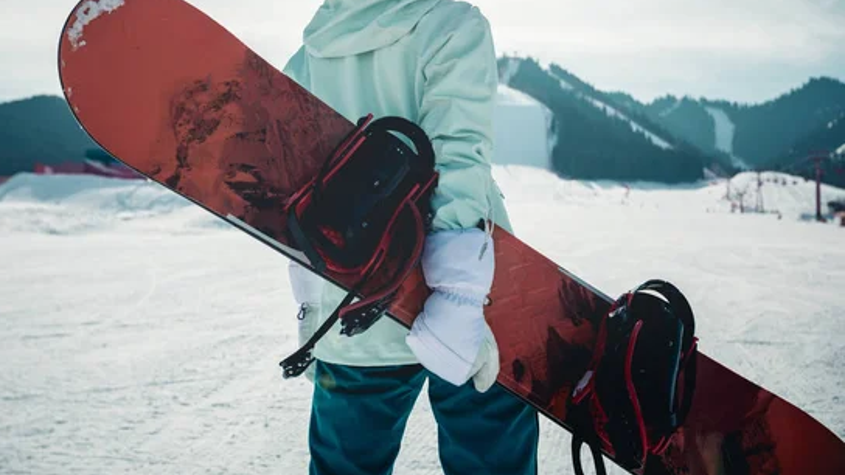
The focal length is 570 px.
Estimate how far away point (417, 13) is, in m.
1.11
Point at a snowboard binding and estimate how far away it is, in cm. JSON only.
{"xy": [364, 221], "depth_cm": 103.2}
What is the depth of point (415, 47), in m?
1.12
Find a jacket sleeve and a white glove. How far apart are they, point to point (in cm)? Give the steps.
Jacket sleeve: pixel (462, 120), depth ≈ 104.3 cm
White glove: pixel (457, 309), depth ≈ 98.9 cm
Difference across the image ≈ 33.7 cm
Depth difference = 104.3 − 98.9 = 5.4 cm
Straight-line distance = √(difference across the image² + depth difference²) = √(33.7² + 5.4²) = 34.1 cm
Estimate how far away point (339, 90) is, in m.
1.25
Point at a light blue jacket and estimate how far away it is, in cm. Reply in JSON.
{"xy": [412, 81], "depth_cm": 115.3}
